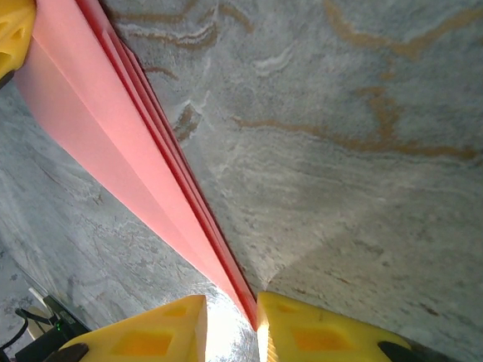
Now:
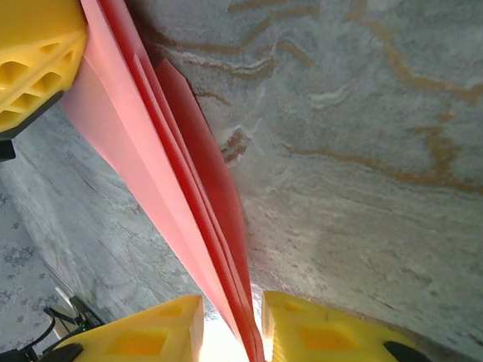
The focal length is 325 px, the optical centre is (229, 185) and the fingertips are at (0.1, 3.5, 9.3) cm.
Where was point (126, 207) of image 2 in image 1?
[88, 198]
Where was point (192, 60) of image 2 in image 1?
[137, 32]
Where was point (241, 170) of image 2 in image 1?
[194, 149]
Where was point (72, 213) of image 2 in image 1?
[37, 209]
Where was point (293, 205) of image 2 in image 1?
[247, 183]
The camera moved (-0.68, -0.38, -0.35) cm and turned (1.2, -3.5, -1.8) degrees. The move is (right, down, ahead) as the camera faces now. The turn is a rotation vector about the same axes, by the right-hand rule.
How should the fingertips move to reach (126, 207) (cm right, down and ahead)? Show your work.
Match in image 1: (88, 198)
Lens distortion: small
Corrected for the turn = (88, 198) rotated by (-1.2, 3.5, 1.8) degrees = (110, 200)
Shift in x = 110 − 126 = -16 px
Pixels from centre = 110 − 229 = -119 px
Depth = (focal length × move right − pixels from centre × move ahead) ÷ shift = (325 × (-0.68) − (-119) × (-0.35)) ÷ (-16) = (-221 − 41.65) ÷ (-16) = -262.65 ÷ (-16) = 16.4 cm
Right of the camera = (x − centre x) × depth ÷ focal length = (126 − 229) × 16.4 ÷ 325 = -5.2 cm
Down from the camera = (y − centre y) × depth ÷ focal length = (207 − 185) × 16.4 ÷ 325 = 1.1 cm
From the fingertips = (right, down, depth) − fingertips = (-5.2, 1.1, 16.4) − (0.1, 3.5, 9.3) = (-5.3, -2.4, 7.1) cm
Between the fingers? no
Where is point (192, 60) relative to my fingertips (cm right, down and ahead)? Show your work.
Match in image 1: (137, 32)
Lens distortion: small
Corrected for the turn = (137, 32) rotated by (-1.2, 3.5, 1.8) degrees = (163, 40)
Shift in x = 163 − 192 = -29 px
Pixels from centre = 163 − 229 = -66 px
Depth = (focal length × move right − pixels from centre × move ahead) ÷ shift = (325 × (-0.68) − (-66) × (-0.35)) ÷ (-29) = (-221 − 23.1) ÷ (-29) = -244.1 ÷ (-29) = 8.4 cm
Right of the camera = (x − centre x) × depth ÷ focal length = (192 − 229) × 8.4 ÷ 325 = -1.0 cm
Down from the camera = (y − centre y) × depth ÷ focal length = (60 − 185) × 8.4 ÷ 325 = -3.2 cm
From the fingertips = (right, down, depth) − fingertips = (-1.0, -3.2, 8.4) − (0.1, 3.5, 9.3) = (-1.1, -6.7, -0.9) cm
Between the fingers? no
